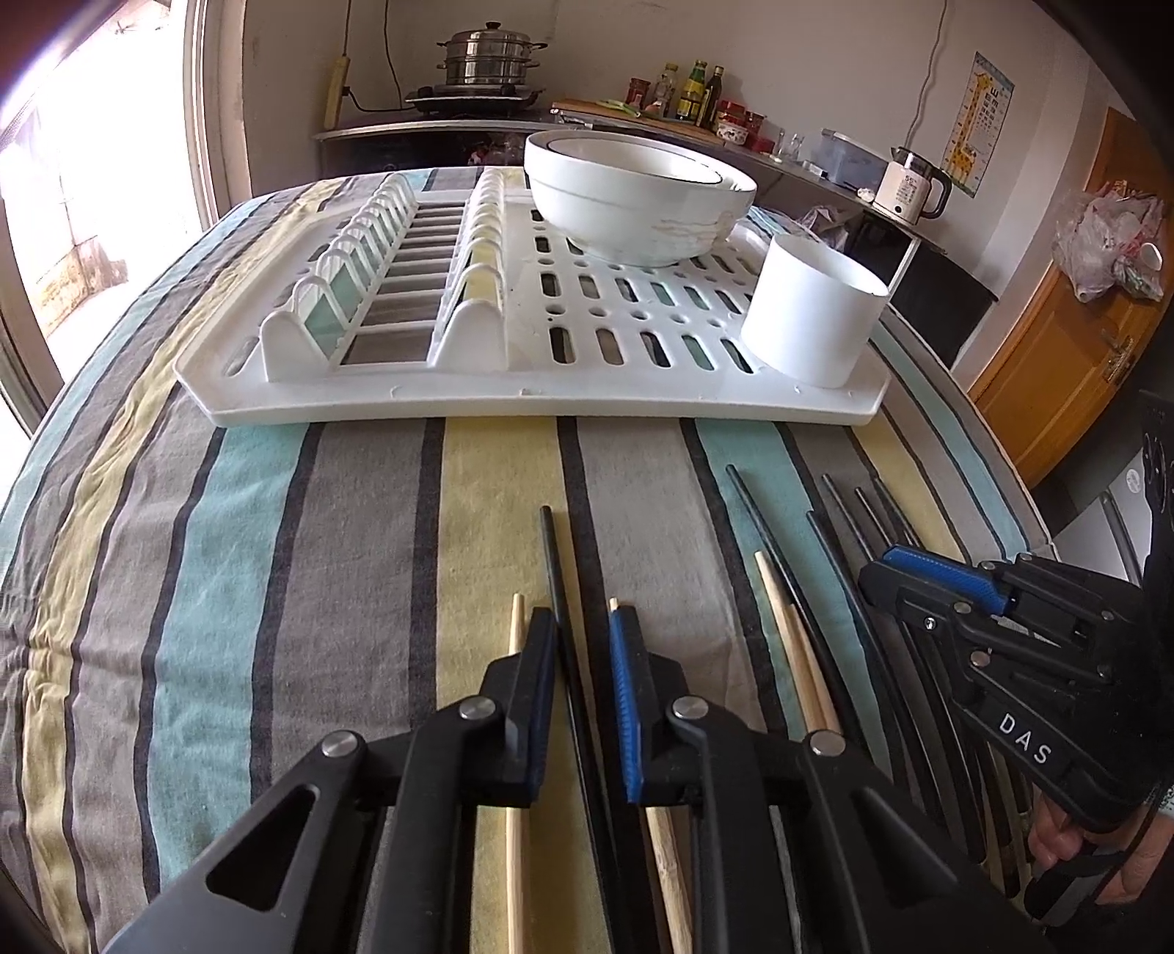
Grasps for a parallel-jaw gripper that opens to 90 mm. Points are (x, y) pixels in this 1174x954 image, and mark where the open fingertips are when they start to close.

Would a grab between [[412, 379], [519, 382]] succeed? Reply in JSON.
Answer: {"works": false, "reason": "misses"}

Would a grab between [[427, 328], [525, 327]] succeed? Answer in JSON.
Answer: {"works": true}

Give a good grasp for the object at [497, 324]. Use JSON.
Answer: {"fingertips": [[429, 327], [521, 331]]}

